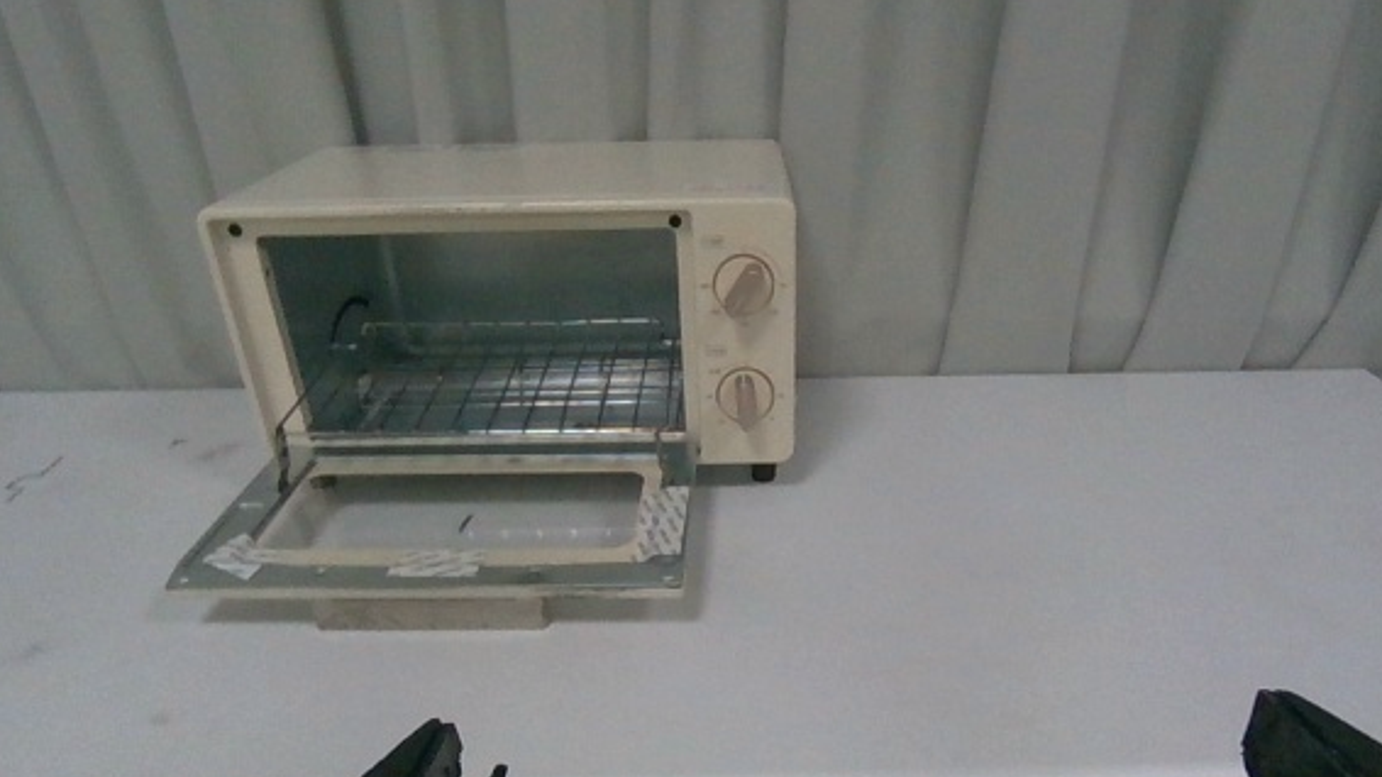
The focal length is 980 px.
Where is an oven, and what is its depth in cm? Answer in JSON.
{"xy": [504, 348], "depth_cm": 76.5}
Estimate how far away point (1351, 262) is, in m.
0.770
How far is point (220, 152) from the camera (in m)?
0.699
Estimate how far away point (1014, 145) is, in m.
0.707
